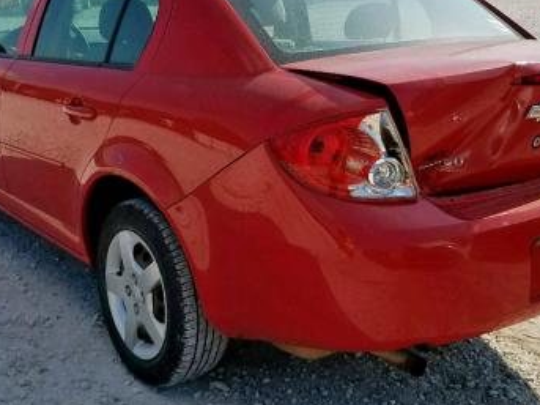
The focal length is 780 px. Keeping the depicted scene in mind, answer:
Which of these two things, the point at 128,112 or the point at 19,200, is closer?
the point at 128,112

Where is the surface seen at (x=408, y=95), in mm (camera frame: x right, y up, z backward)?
(407, 316, -2314)

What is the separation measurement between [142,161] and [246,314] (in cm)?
68

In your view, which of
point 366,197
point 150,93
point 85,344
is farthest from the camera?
point 85,344

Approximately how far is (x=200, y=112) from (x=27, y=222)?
1.64 m

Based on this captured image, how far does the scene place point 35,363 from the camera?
3.23 m

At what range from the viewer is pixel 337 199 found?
7.48 ft

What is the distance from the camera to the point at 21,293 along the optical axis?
3.84 m

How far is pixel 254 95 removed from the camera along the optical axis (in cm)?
244

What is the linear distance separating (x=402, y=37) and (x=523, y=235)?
0.95 metres

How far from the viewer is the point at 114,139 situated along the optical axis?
2.95m

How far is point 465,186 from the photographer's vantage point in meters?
2.48

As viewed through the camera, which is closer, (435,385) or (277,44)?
(277,44)

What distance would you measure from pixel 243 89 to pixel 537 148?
984mm

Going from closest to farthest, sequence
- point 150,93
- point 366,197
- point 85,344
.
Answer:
1. point 366,197
2. point 150,93
3. point 85,344

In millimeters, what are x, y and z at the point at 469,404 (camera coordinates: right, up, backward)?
(745, -750, -3011)

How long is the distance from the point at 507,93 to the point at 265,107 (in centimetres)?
75

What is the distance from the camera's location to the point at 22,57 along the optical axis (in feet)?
12.0

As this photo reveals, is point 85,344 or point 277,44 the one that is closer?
point 277,44

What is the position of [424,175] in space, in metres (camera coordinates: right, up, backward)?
(0.46, 0.08, -2.39)

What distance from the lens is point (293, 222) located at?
7.59 feet

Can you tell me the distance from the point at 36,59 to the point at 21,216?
0.82 meters

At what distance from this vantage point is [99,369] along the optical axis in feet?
10.5
